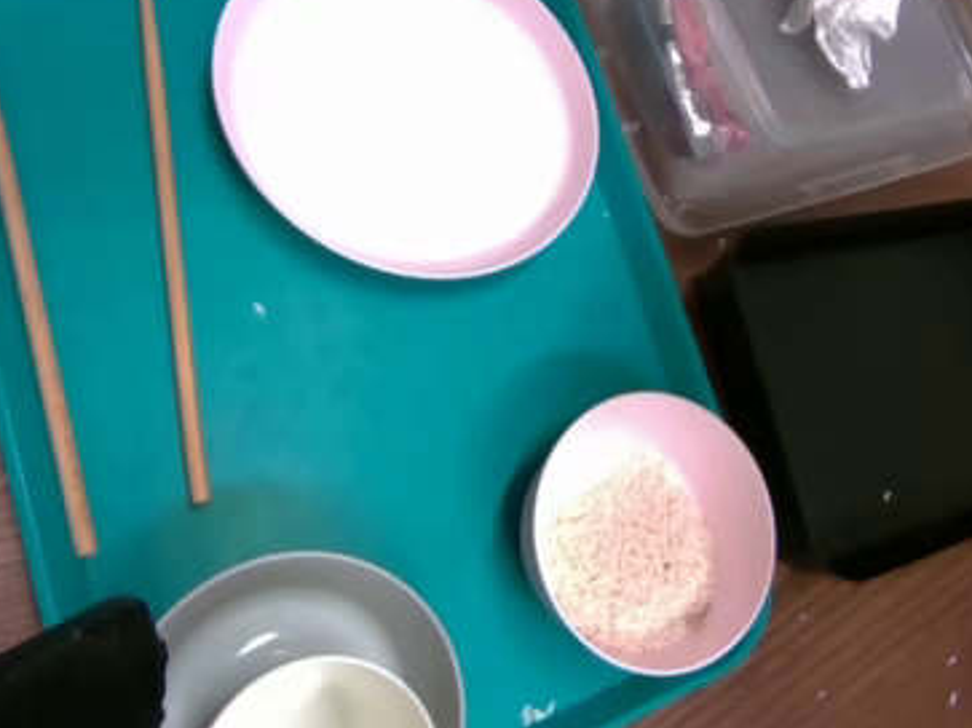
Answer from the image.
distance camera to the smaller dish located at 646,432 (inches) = 16.4
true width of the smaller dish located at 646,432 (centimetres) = 12.1
